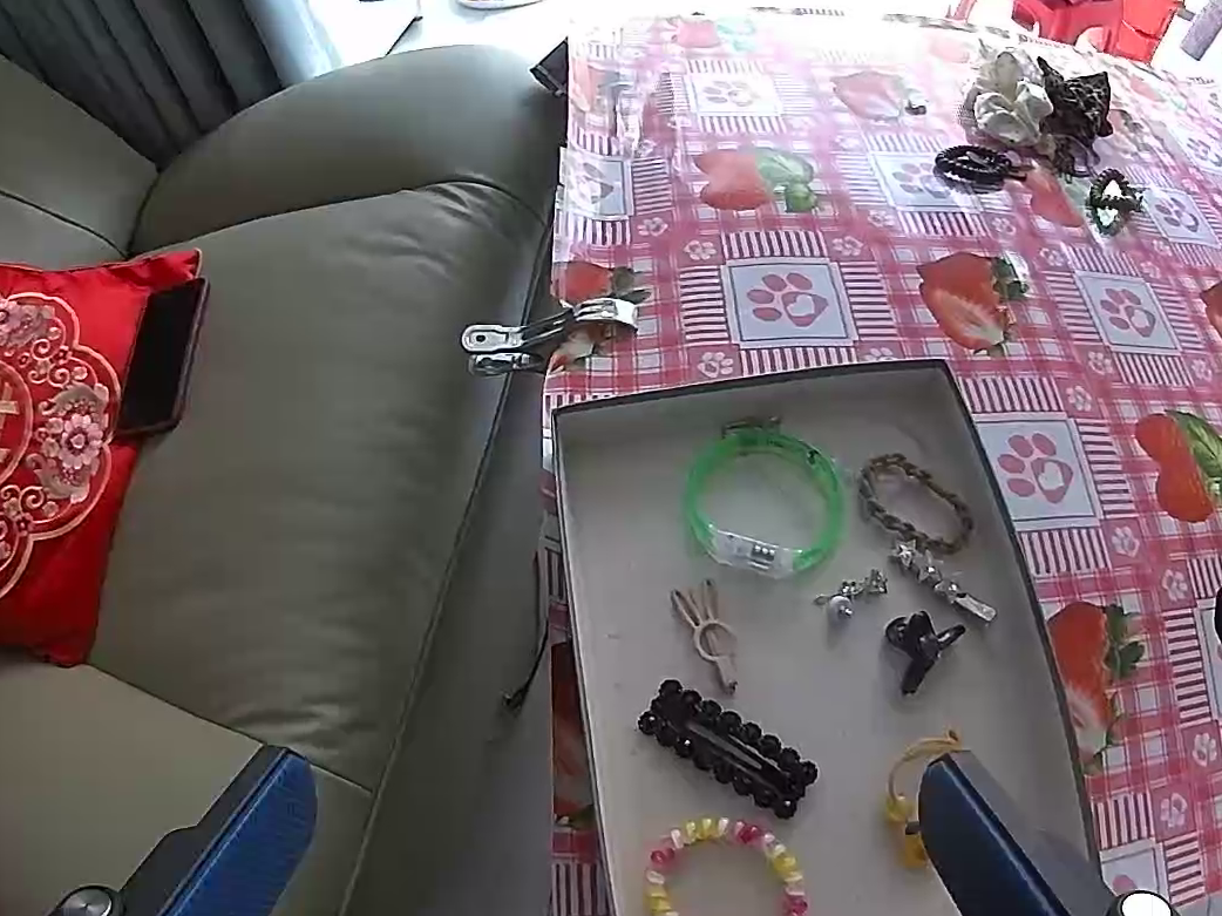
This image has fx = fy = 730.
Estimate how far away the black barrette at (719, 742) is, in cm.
31.9
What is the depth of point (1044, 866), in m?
0.075
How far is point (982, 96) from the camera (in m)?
0.454
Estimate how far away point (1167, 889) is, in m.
0.253
